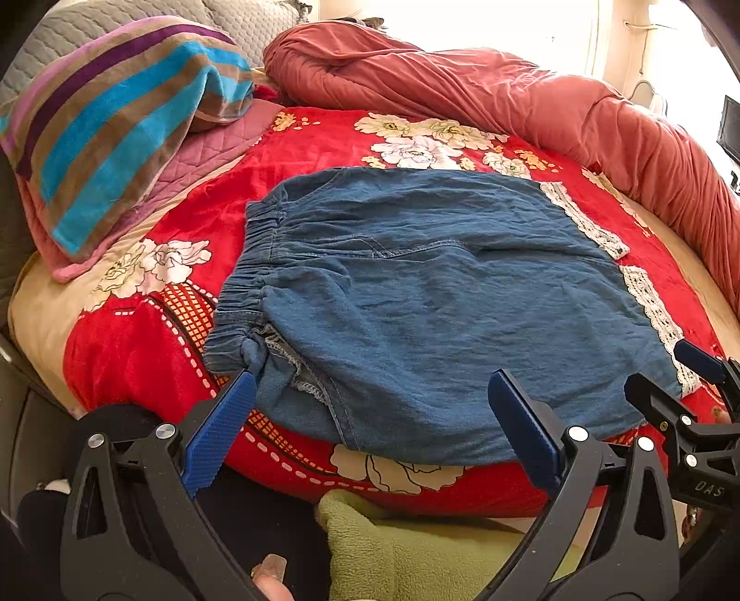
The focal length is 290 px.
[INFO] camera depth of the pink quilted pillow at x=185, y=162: 0.393 m.
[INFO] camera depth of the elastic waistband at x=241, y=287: 0.193 m.
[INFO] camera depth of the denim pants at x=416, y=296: 0.220 m.
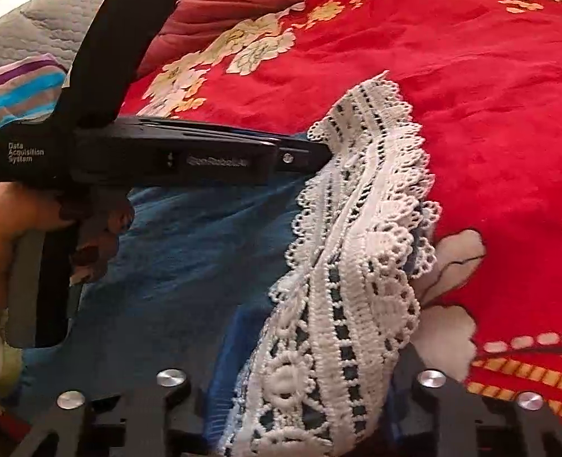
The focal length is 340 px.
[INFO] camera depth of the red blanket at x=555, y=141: 0.115 m.
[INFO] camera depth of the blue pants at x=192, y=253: 0.181 m.
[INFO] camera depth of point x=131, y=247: 0.212 m.
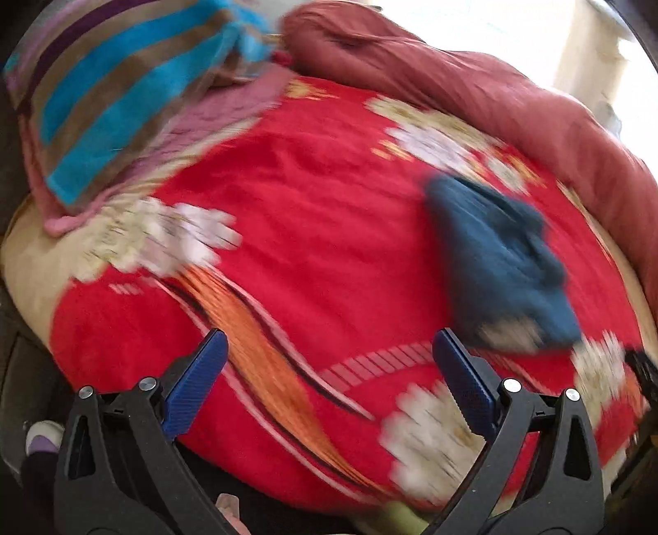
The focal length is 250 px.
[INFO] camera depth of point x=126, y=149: 0.220 m.
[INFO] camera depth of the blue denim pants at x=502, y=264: 0.166 m.
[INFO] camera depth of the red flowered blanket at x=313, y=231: 0.225 m.
